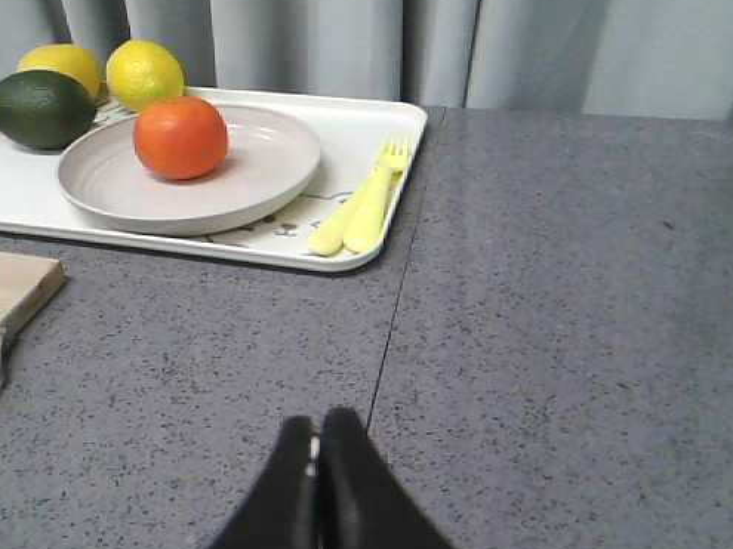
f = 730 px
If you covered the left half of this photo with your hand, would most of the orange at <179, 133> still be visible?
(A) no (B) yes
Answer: A
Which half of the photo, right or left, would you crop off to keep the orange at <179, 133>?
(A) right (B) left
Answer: A
